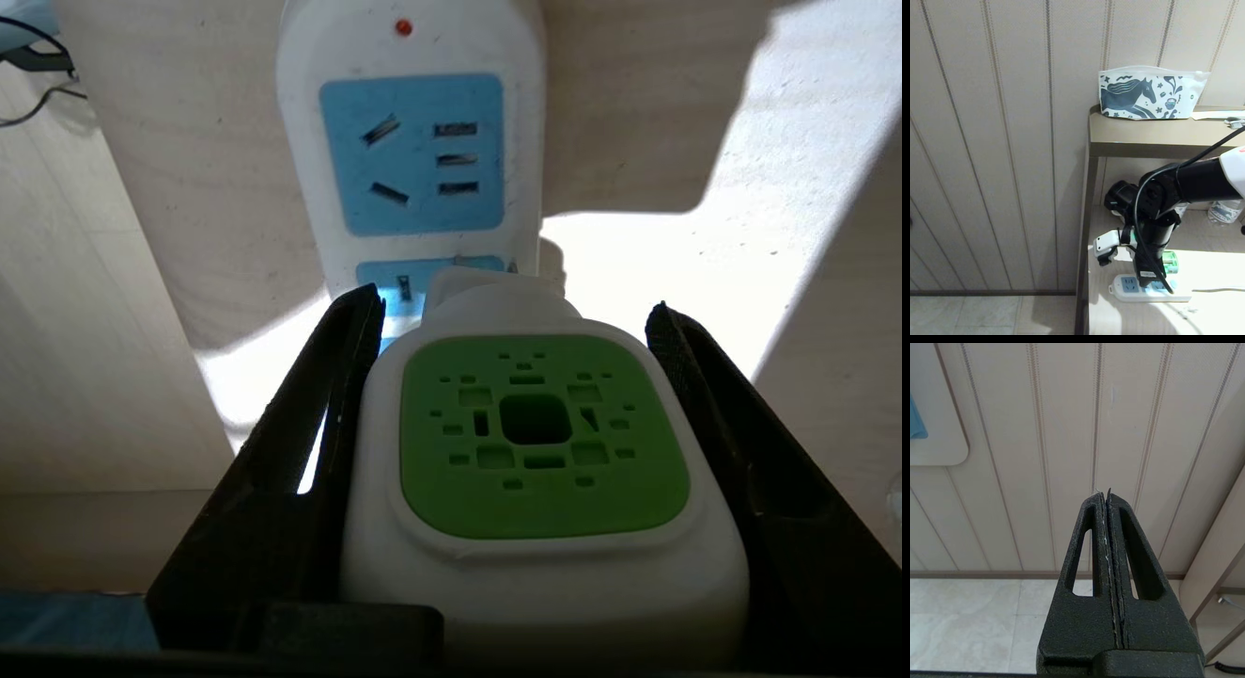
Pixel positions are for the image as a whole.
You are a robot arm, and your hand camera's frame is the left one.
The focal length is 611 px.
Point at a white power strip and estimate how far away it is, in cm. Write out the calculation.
Position in the image: (407, 140)
Edge pixels: (293, 160), (541, 160)
Apparent size = 541 - 293 = 248 px
Real size ~ 5.2 cm
Depth = focal length * real size / apparent size = 611 * 5.2 / 248 = 12.8 cm
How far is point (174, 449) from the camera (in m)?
1.66
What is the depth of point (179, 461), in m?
1.71
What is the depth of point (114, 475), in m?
1.75
